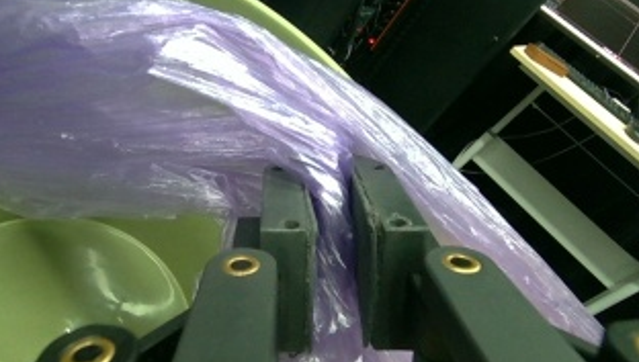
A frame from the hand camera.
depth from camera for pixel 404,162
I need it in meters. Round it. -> Around 0.12 m
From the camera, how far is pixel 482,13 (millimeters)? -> Around 1617 mm
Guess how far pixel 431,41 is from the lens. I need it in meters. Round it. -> Around 1.81 m
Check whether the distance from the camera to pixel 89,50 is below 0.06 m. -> No
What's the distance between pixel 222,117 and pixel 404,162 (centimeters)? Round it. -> Around 5 cm
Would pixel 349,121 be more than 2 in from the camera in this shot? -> Yes
